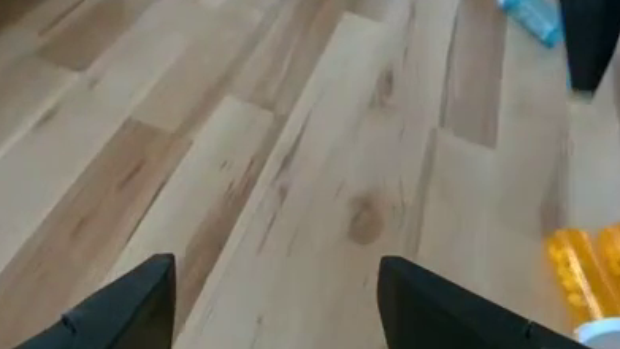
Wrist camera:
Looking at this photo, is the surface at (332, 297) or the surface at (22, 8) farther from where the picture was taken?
The surface at (22, 8).

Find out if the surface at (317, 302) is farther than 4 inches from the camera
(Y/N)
Y.

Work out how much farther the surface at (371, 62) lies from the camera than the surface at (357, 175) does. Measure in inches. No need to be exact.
3 inches.

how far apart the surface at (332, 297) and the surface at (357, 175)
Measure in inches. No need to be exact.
3 inches.

